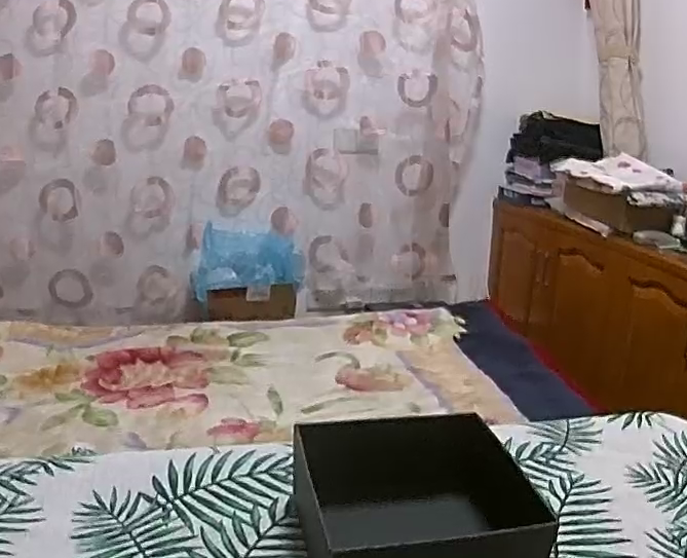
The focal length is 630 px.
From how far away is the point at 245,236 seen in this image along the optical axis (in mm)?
2205

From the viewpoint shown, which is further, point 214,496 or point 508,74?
point 508,74

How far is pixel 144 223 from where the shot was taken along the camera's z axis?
211.3 centimetres

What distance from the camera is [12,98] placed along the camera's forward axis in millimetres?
1869

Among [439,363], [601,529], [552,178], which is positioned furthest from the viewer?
[552,178]

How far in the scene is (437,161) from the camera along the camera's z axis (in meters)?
2.331

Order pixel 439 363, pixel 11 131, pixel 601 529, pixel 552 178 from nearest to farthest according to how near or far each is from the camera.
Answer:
pixel 601 529, pixel 439 363, pixel 11 131, pixel 552 178

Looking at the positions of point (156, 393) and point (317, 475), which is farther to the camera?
point (156, 393)

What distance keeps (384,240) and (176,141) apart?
2.719 ft

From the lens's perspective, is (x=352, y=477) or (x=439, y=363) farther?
(x=439, y=363)

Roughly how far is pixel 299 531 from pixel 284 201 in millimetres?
1937

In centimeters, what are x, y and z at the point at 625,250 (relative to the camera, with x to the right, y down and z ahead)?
(83.3, -11.3, 174.2)

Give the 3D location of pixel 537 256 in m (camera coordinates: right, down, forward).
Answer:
(0.692, -0.098, 2.191)

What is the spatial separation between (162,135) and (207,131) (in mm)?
155

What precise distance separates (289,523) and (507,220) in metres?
2.152

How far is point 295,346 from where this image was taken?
1436 mm

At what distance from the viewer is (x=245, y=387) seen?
48.29 inches

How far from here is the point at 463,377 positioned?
1.328 m

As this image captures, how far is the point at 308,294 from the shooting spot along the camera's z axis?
7.620 feet

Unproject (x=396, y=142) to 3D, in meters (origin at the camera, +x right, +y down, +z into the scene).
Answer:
(0.199, -0.502, 2.277)

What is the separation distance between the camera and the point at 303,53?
2.135 meters

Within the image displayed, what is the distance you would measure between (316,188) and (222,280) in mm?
478

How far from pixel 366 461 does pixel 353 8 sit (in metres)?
2.048
